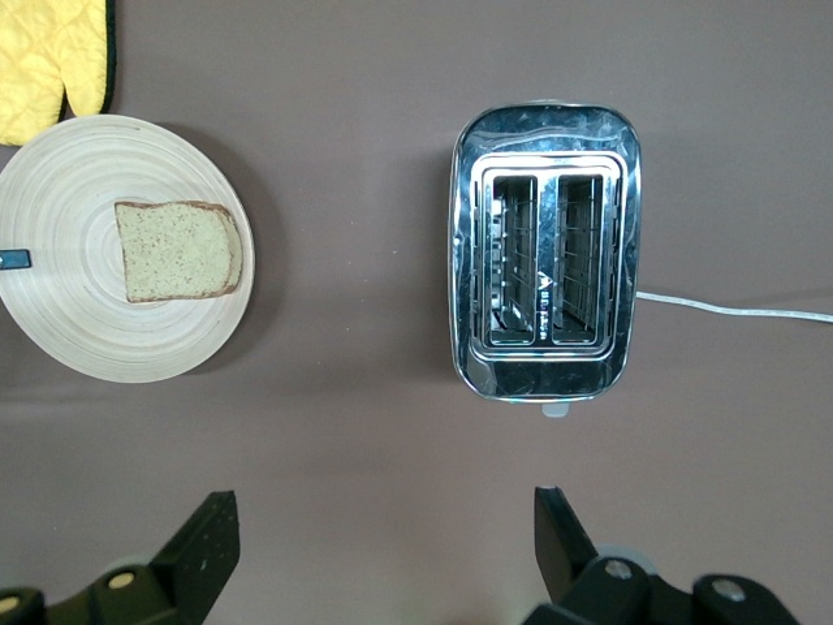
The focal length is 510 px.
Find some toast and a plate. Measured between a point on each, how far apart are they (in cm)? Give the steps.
Toast: at (180, 250), depth ≈ 57.4 cm
Plate: at (77, 314), depth ≈ 60.6 cm
Offset in the image plane ≈ 16.0 cm
Depth offset = 60.6 - 57.4 = 3.2 cm
Distance = √(offset in the image plane² + depth offset²) = √(16.0² + 3.2²) = 16.3 cm
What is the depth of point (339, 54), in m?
0.559
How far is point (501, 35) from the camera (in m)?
0.548
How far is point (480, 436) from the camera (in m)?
0.632
